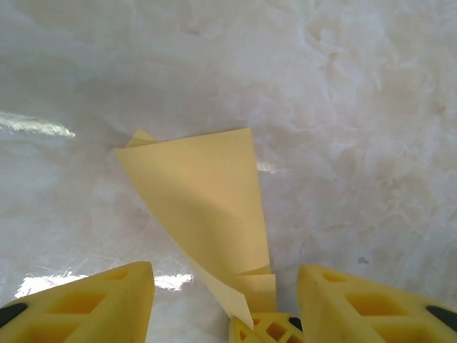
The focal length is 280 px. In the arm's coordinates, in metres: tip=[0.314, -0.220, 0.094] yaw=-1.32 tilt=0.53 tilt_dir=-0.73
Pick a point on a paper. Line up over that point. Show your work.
Paper: at (203, 193)
Where the gripper would land: (165, 209)
Gap right in the picture ≈ 0.024 m
Gap up in the picture ≈ 0.008 m
Picture right, in the arm's axes = (cos(yaw), sin(yaw)) = (cos(-1.32), sin(-1.32)) = (0.248, -0.969)
Picture up, in the arm's axes = (-sin(yaw), cos(yaw)) = (0.969, 0.248)
Move = gap right × picture right + gap up × picture up = 0.024 × (0.248, -0.969) + 0.008 × (0.969, 0.248) = (0.014, -0.021) m
Goal = tip + move = (0.314, -0.220) + (0.014, -0.021) = (0.328, -0.241) m
Distance to move = √(0.014² + (-0.021)²) = 0.025 m
Lined up before the move (within 0.02 m)? 0.025 ≥ 0.02, so no
